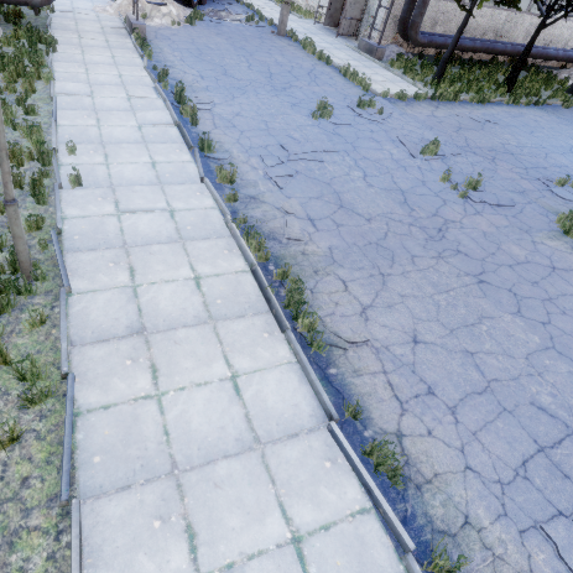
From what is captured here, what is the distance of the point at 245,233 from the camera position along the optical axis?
7314mm

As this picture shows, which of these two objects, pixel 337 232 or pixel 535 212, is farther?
pixel 535 212

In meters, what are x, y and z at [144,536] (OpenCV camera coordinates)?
(-1.41, 2.45, 3.83)

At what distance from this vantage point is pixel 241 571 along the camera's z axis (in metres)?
3.82

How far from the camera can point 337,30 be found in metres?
25.4

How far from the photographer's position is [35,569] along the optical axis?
3.44m

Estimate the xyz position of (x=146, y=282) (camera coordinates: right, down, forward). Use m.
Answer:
(-2.27, -0.07, 6.23)

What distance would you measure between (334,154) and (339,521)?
9.44 metres

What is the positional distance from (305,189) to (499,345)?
17.1 ft

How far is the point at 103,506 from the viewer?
12.8ft

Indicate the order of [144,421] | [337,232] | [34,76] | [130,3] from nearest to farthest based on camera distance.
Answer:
[144,421] → [337,232] → [34,76] → [130,3]

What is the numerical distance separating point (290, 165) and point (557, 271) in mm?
6538

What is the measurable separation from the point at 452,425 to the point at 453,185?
7508 millimetres

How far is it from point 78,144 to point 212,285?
549 cm

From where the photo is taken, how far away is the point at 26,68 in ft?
34.7

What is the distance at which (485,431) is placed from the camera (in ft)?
18.6

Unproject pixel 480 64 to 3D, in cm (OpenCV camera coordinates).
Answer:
(1122, -1296, 2387)

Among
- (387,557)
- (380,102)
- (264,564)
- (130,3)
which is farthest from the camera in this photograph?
(130,3)

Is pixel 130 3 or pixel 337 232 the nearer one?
pixel 337 232

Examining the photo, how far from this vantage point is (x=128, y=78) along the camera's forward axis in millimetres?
12509

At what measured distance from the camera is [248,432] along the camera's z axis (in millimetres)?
4842

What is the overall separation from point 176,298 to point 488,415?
485cm

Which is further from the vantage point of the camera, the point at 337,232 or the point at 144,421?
the point at 337,232
